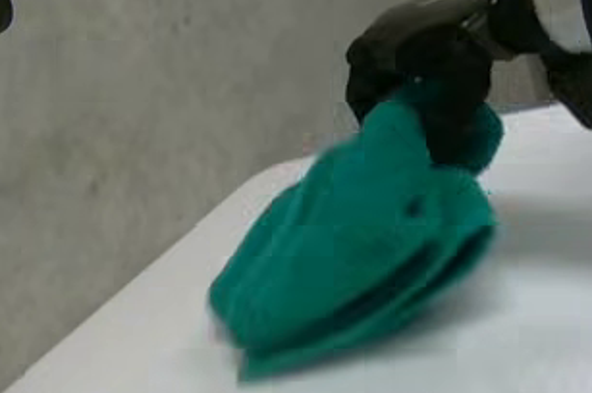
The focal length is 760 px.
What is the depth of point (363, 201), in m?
0.493
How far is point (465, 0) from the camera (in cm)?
48.9
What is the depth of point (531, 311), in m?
0.448
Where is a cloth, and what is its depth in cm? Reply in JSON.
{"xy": [380, 228], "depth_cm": 48.7}
